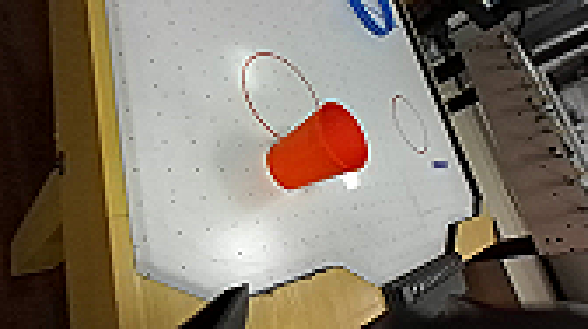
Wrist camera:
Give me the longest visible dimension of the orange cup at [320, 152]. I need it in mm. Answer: about 100mm
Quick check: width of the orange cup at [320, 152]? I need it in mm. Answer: about 55mm
